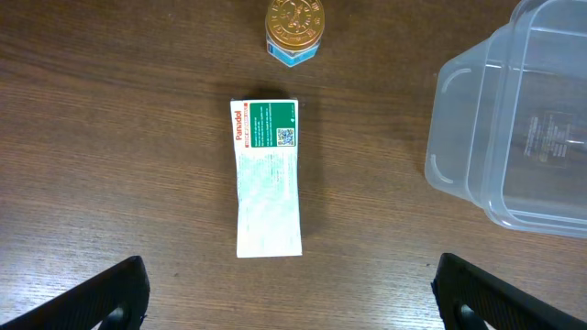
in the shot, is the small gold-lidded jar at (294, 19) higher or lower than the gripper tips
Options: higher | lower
higher
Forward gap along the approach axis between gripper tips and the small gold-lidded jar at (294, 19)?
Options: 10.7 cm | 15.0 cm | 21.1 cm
15.0 cm
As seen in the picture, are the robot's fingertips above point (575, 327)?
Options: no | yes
yes
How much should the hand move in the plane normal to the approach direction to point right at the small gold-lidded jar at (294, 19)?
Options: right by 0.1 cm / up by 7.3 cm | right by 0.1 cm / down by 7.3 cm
right by 0.1 cm / up by 7.3 cm
